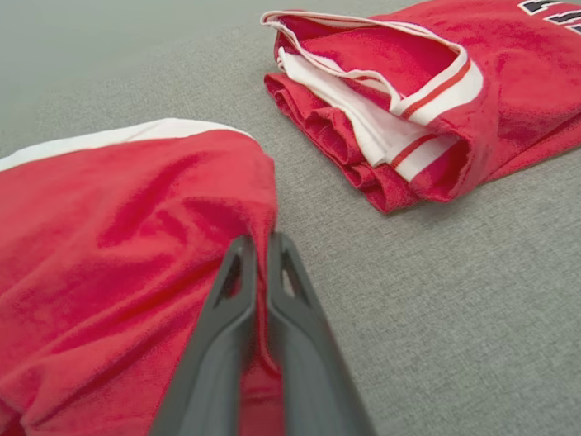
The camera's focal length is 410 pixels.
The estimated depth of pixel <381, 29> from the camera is 25.8 centimetres.
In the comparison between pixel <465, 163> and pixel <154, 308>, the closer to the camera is pixel <154, 308>.
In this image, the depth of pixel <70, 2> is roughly 59.3 centimetres.
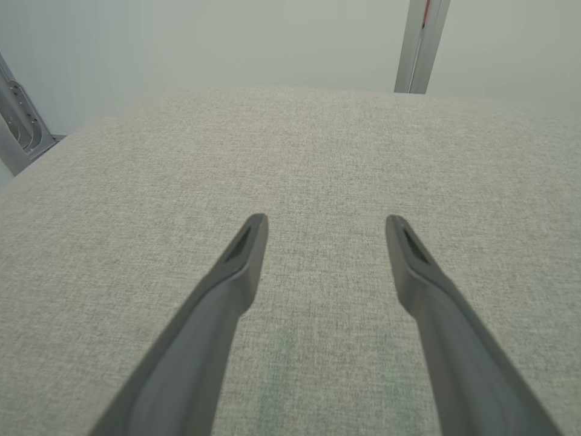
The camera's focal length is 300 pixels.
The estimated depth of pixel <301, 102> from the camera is 33.0 centimetres.
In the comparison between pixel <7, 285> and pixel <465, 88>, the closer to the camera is pixel <7, 285>.
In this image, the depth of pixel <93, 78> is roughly 74.9 centimetres.
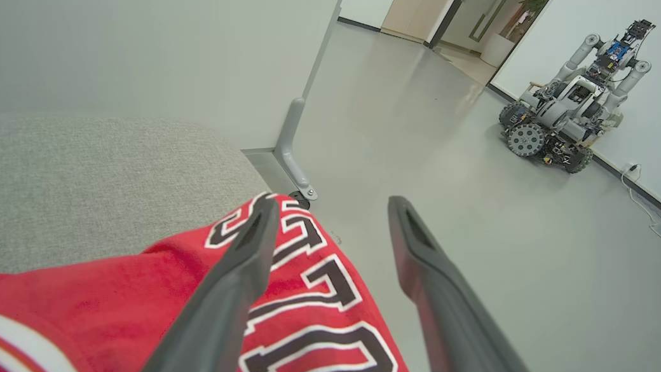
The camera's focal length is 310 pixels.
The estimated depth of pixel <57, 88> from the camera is 47.7 centimetres.
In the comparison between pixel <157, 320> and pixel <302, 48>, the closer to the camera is pixel <157, 320>.
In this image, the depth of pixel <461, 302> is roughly 6.9 centimetres.
